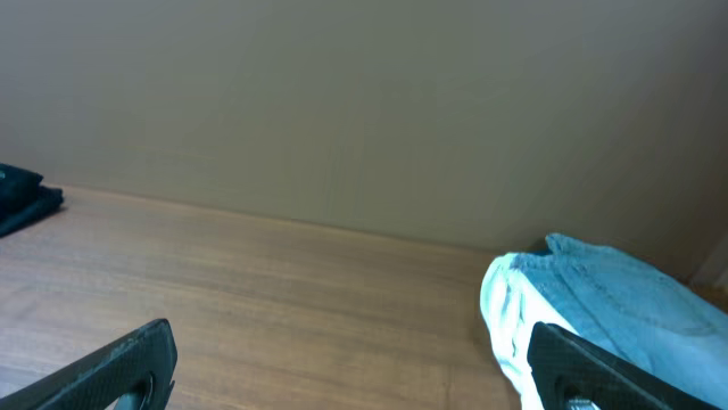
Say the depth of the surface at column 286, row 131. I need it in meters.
~0.594 m
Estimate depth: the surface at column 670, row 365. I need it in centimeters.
~35.3 cm
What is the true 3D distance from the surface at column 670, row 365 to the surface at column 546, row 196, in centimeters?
~28.4 cm
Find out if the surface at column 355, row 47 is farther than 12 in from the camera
Yes
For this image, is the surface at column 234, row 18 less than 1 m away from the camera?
Yes
